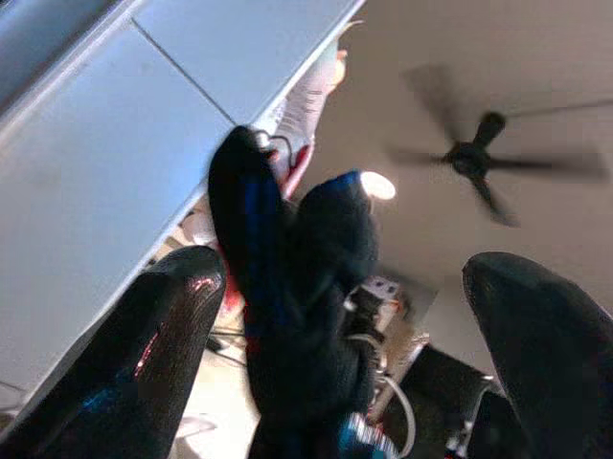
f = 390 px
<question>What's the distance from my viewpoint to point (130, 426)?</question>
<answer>~0.062 m.</answer>
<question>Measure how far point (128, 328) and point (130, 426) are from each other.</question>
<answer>~0.015 m.</answer>
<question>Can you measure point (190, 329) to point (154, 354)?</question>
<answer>~0.013 m.</answer>
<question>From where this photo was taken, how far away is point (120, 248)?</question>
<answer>~0.345 m.</answer>
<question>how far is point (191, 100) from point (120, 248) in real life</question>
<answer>~0.146 m.</answer>
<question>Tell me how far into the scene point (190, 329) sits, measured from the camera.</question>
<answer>~0.079 m.</answer>
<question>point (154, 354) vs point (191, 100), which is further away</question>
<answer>Point (191, 100).</answer>
